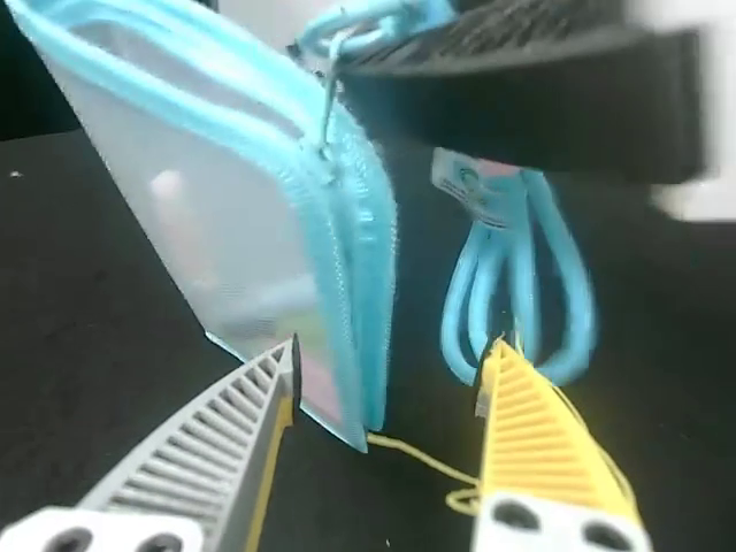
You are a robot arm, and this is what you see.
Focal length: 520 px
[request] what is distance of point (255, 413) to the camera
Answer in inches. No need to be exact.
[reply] 4 inches
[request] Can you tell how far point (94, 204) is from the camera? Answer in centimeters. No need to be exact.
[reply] 43 centimeters
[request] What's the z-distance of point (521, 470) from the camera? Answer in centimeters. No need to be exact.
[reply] 10 centimeters
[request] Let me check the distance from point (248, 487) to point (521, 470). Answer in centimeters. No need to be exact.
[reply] 5 centimeters
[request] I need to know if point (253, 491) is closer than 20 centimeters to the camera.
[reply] Yes
